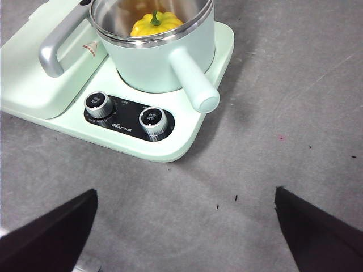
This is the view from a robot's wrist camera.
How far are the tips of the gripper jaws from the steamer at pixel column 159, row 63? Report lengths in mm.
224 millimetres

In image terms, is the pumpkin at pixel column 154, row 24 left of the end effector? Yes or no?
yes

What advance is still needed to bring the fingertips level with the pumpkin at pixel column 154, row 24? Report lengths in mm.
287 millimetres

